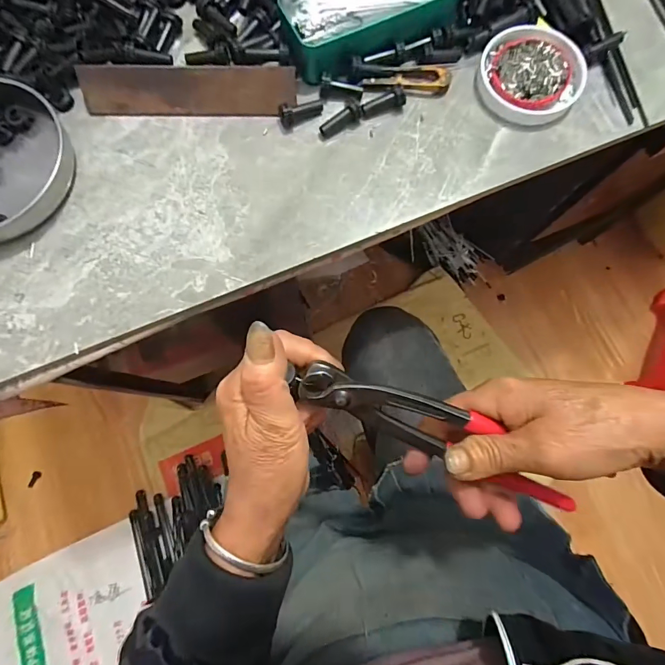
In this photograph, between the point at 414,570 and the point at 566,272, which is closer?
the point at 414,570

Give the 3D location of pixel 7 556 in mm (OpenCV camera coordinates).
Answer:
(-847, 584, 1048)

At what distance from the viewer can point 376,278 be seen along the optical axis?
1170 millimetres

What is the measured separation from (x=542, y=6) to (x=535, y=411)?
39.1 centimetres

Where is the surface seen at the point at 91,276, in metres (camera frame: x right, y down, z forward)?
(-0.195, -0.045, 0.325)

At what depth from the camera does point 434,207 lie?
33.8cm

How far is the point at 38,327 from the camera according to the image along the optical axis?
0.32 metres

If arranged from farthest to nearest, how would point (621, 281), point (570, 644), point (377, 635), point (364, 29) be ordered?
point (621, 281), point (364, 29), point (377, 635), point (570, 644)

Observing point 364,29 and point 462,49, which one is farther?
point 462,49

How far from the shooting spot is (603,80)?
372 millimetres

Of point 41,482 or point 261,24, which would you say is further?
point 41,482

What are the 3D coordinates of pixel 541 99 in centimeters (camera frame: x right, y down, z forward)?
(18.2, -20.3, 35.0)

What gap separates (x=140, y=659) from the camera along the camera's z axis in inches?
9.01

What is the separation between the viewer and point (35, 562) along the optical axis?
102.4 centimetres

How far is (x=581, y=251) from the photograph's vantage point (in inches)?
46.54

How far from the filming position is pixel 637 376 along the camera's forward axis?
113.3 centimetres

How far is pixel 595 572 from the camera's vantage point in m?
0.40

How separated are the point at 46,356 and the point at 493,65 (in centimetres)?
45.1

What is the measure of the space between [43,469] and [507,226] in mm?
1344

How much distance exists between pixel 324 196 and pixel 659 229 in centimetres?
129.6

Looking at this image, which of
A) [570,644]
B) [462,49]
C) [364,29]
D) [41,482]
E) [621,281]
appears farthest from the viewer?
[621,281]

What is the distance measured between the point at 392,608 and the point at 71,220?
0.41 m

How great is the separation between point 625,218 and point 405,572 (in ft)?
4.04
